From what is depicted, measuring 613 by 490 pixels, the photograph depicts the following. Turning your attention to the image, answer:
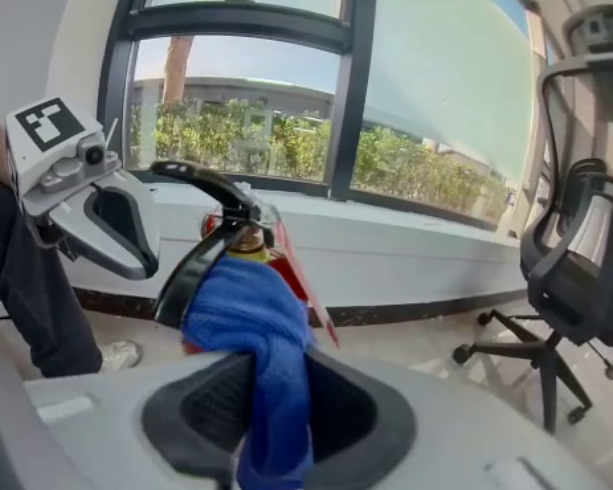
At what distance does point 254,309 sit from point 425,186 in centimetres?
111.9

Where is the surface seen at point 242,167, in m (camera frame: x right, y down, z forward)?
(-0.251, -0.313, 0.745)

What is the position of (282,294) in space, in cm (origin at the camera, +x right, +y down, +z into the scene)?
(-1.2, 2.5, 9.8)

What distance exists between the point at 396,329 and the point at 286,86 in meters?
1.027

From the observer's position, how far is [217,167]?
0.721m

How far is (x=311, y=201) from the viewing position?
0.662 m

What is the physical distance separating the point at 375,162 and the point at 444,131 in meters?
0.450

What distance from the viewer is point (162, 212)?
0.411 meters

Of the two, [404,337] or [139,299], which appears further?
[404,337]

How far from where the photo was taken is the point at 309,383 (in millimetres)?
89

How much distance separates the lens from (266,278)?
100mm

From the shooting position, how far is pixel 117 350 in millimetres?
331

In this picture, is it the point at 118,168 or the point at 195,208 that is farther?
the point at 195,208

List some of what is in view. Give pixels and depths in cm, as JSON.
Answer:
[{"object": "blue cloth", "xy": [249, 318], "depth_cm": 9.0}]

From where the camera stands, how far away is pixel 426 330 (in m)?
0.722

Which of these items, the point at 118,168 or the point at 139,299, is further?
the point at 139,299

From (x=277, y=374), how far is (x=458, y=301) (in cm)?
105.5

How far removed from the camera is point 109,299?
0.449 meters
